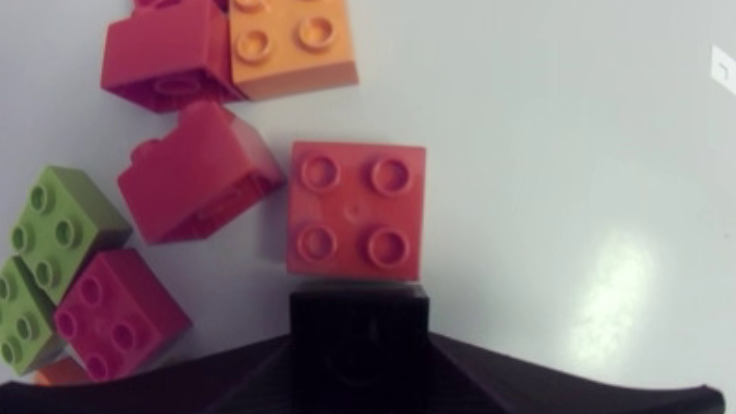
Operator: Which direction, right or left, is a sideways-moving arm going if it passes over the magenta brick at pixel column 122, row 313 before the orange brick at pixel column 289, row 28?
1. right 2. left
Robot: 1
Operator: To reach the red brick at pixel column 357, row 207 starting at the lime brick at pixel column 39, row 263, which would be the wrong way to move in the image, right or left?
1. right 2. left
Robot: 2
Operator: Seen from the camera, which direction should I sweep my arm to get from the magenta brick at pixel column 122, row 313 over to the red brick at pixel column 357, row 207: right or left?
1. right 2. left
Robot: 1
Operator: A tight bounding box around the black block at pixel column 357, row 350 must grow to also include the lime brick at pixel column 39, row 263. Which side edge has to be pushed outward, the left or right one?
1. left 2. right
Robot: 1
